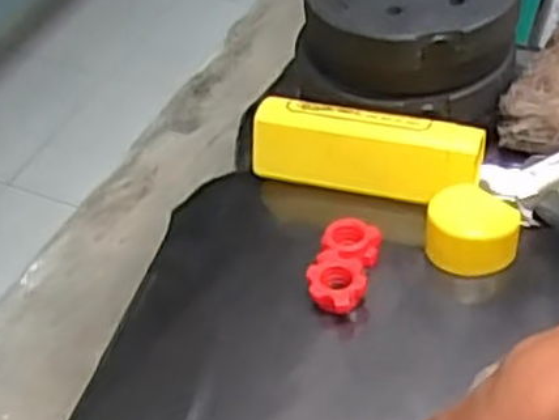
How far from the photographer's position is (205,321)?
26.84 inches

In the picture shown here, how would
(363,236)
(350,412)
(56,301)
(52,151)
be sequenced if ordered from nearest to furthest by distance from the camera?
(350,412), (363,236), (56,301), (52,151)

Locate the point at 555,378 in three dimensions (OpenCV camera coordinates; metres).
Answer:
(0.113, 0.069, 0.374)

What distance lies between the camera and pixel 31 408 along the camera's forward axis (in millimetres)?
1327

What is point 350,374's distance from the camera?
0.603 meters

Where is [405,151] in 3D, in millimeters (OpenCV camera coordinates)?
(95, -44, 692)

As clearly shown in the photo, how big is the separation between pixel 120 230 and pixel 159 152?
7.46 inches

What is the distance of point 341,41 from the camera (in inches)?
28.45

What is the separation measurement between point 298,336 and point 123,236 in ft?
3.062

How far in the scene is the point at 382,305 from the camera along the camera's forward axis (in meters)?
0.644

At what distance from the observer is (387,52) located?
0.698m

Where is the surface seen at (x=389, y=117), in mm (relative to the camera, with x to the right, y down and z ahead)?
(86, -72, 709)

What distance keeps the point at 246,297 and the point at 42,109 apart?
64.60 inches

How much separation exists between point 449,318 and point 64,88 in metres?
1.710

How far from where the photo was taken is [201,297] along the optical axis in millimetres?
691

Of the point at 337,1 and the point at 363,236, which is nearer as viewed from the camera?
the point at 363,236

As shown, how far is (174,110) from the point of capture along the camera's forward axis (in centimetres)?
171.6

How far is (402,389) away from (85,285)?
0.948 meters

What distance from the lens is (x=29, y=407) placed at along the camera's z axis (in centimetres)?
132.8

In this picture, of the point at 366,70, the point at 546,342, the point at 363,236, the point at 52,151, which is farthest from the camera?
the point at 52,151

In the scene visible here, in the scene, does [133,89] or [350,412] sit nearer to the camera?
[350,412]

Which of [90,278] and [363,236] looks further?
[90,278]

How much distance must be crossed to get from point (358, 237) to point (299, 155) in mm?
100
